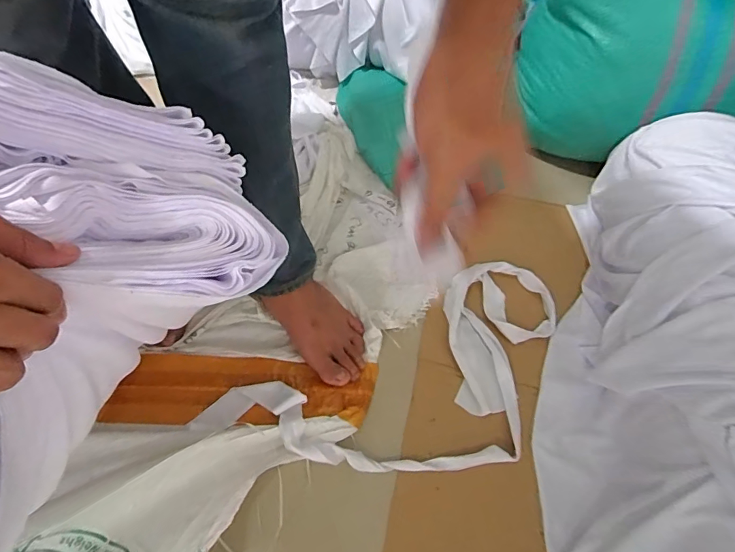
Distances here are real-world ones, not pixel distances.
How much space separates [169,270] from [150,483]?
1.207 ft

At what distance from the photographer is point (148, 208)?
310 mm

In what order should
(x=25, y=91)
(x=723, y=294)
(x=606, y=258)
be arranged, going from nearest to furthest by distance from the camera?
(x=25, y=91) < (x=723, y=294) < (x=606, y=258)

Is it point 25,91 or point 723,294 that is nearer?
point 25,91

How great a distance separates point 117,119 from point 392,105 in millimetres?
709

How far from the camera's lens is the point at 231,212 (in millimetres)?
343

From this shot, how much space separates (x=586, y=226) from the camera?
0.811 m

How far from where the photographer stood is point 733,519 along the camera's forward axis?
0.415m

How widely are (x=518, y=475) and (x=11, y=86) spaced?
64.4 cm

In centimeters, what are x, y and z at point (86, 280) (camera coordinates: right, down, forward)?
(-18.2, 0.3, 27.7)

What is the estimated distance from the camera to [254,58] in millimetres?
397

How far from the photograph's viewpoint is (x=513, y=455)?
57.8 cm

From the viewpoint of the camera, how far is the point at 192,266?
0.318 meters

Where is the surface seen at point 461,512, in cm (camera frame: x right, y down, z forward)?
(11.8, 29.8, 56.1)

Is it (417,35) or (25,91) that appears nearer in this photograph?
(25,91)

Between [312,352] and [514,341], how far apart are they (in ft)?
1.018

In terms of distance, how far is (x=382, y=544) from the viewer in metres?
0.538

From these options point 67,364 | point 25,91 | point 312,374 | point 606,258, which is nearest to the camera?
point 25,91

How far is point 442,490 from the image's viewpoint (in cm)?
57.0

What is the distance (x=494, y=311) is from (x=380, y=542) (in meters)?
0.369

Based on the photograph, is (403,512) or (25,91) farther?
(403,512)

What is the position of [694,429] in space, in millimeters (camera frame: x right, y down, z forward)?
(331, 156, 463)

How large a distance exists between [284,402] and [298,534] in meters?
0.157
